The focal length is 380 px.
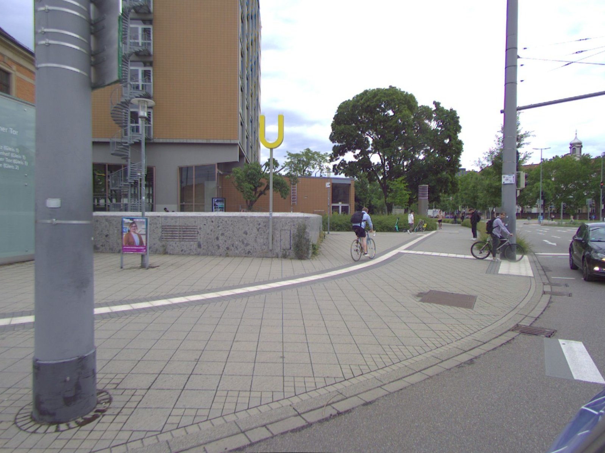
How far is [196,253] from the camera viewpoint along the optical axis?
12.2 m

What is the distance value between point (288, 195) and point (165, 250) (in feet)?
87.2

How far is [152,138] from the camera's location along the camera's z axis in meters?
33.0

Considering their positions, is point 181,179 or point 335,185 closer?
point 181,179

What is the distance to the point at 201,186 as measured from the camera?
1479 inches

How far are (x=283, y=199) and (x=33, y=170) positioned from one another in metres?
28.7

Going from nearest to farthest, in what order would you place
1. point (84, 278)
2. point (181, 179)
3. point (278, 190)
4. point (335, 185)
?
1. point (84, 278)
2. point (278, 190)
3. point (181, 179)
4. point (335, 185)

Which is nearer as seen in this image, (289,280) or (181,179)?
(289,280)

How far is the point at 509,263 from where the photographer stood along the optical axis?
12.6 meters

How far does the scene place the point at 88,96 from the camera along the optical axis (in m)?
2.92

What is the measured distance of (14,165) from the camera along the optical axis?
9568 mm

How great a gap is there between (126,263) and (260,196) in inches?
1110

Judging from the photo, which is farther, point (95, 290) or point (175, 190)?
point (175, 190)

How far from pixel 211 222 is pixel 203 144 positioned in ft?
77.0

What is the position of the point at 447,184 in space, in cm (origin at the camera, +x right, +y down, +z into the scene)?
(1931, -548, 5071)

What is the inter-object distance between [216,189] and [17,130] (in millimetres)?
27644

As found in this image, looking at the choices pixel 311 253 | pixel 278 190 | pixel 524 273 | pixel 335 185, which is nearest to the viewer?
pixel 524 273

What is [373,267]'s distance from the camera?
10555mm

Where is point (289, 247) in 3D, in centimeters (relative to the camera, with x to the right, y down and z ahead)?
(-41, 64, 1197)

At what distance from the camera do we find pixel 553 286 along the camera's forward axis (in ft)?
29.2

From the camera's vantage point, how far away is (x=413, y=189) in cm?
5153

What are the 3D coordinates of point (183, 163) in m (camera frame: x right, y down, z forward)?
(-10.80, -5.52, 33.67)

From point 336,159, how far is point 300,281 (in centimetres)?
5734
